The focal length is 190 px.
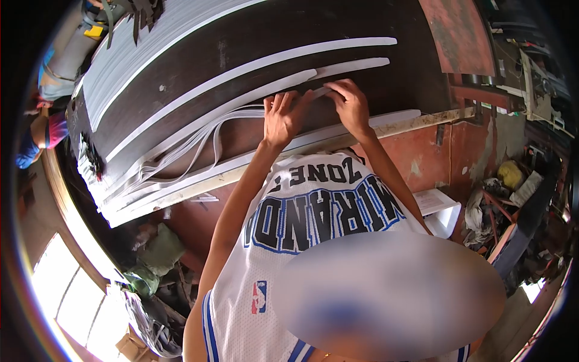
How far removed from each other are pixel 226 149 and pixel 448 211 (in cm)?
188.9

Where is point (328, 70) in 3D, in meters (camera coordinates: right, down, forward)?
(0.069, -0.263, 0.381)

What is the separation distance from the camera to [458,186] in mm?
1538

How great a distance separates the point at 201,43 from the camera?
1.081 ft

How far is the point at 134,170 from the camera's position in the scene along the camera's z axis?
451 mm

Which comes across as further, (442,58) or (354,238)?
(442,58)

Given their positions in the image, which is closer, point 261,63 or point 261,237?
point 261,237

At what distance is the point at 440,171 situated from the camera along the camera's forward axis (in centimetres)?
143.2

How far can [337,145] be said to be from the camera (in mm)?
480

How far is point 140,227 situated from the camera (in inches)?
54.98

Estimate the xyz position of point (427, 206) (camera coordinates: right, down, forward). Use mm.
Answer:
(1039, 200, 1249)

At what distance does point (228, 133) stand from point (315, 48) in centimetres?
30.4

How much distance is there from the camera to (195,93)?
0.387 m

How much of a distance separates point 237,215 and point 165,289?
2392 millimetres

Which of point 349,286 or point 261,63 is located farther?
point 261,63

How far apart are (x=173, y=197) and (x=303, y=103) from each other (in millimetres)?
520

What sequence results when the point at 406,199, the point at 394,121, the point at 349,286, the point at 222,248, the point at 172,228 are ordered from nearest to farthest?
the point at 349,286
the point at 222,248
the point at 406,199
the point at 394,121
the point at 172,228

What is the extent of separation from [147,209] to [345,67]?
0.848m

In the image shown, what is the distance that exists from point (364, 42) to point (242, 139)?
0.405m

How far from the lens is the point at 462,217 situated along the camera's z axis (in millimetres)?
1731

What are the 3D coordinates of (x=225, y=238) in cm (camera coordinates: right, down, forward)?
(-14.2, 11.0, 32.6)

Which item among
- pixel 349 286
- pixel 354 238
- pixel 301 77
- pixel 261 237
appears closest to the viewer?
pixel 349 286

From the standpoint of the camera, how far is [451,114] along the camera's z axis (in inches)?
16.85
